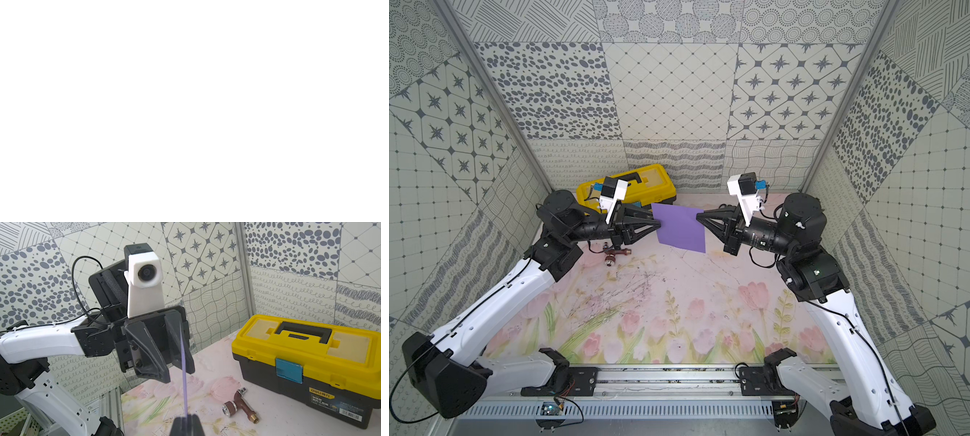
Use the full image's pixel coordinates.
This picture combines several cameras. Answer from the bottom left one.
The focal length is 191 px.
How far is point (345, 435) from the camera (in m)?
0.47
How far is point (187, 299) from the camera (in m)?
0.85
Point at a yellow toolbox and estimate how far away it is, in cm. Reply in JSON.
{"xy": [309, 357], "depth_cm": 46.8}
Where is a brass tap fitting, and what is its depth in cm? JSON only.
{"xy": [238, 408], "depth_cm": 60.0}
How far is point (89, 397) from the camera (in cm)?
83.3
